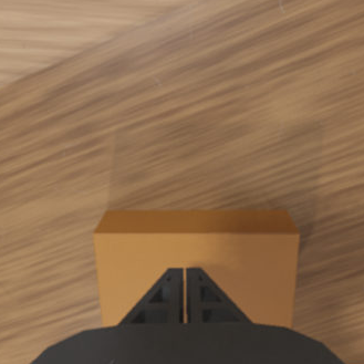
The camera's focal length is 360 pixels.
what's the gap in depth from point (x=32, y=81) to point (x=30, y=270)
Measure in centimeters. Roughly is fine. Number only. 3
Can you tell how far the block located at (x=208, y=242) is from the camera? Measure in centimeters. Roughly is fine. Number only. 16
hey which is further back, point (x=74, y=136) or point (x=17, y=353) point (x=17, y=353)
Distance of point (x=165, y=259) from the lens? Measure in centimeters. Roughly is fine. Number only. 16
